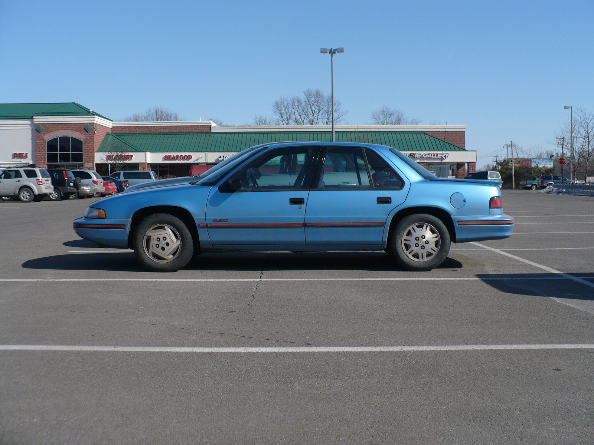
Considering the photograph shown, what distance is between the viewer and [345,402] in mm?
3170

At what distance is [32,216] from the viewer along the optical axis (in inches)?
691

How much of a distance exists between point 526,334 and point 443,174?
4808 centimetres

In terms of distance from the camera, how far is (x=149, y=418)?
2967 mm

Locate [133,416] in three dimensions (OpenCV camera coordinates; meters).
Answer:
(-0.89, 1.06, 2.99)

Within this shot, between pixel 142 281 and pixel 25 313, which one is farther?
pixel 142 281

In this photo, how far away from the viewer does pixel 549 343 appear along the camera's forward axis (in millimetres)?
4250

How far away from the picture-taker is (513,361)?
12.7 ft

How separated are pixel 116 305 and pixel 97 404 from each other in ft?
7.96

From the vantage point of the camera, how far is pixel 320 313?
5121mm

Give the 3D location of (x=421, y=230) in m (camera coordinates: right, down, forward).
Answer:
(1.63, 0.11, 7.22)

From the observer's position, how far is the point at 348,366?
3758mm

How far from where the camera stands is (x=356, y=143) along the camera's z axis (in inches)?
303

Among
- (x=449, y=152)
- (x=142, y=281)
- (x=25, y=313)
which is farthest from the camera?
(x=449, y=152)

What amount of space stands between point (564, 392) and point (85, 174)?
32105 millimetres

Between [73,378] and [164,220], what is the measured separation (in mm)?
3701

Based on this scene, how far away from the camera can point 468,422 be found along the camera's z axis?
9.60 ft

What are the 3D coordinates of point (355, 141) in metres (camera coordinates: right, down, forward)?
(5.44, -7.59, 51.06)

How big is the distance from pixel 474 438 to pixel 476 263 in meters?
5.54

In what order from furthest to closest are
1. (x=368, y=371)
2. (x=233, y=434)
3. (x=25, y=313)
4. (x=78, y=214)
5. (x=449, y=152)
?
(x=449, y=152) → (x=78, y=214) → (x=25, y=313) → (x=368, y=371) → (x=233, y=434)

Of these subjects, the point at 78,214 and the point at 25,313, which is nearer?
the point at 25,313

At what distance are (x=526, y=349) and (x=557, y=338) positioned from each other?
440 millimetres

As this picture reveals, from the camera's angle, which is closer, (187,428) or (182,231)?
(187,428)
